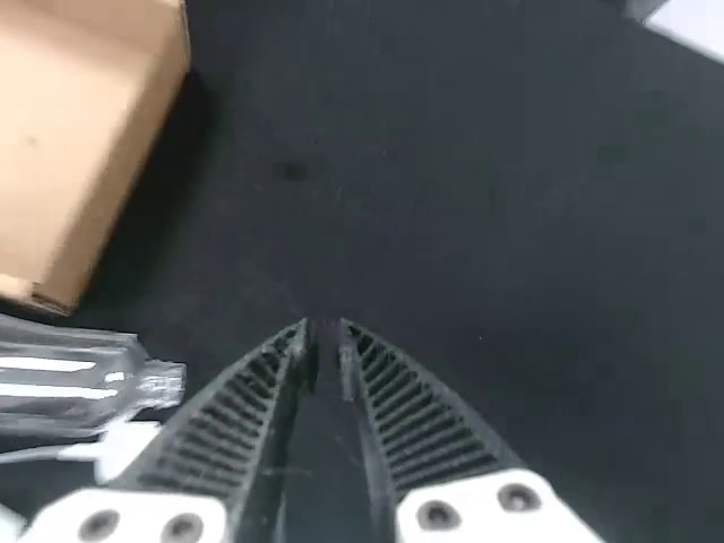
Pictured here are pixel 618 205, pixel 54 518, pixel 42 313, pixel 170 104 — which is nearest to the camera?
pixel 54 518

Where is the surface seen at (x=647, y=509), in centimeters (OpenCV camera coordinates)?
(16.2, 13.5, 28.4)

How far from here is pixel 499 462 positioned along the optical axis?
8.8 cm

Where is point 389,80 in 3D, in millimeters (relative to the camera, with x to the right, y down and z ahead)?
(21, -113, 313)

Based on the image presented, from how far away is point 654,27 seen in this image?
0.373m

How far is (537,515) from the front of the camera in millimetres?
76

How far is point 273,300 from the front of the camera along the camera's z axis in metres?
0.266

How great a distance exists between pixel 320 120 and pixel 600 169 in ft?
0.598

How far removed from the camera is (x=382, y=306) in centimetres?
27.8

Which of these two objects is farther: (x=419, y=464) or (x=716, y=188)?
(x=716, y=188)

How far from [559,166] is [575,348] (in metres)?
0.114

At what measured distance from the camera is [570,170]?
32.6cm

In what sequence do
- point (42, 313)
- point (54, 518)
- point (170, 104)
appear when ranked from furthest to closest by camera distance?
1. point (170, 104)
2. point (42, 313)
3. point (54, 518)

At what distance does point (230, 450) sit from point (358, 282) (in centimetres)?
18.9

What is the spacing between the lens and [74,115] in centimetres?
26.1

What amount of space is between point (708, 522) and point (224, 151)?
344 millimetres

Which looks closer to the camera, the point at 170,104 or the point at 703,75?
the point at 170,104

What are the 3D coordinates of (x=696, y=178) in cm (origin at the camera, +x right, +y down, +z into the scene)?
(23.0, -5.9, 34.7)

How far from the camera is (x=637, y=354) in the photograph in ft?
1.003

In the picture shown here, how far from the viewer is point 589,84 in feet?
1.136

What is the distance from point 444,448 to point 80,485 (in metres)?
0.204

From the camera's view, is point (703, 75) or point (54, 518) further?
point (703, 75)

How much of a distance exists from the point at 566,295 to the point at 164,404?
8.96 inches
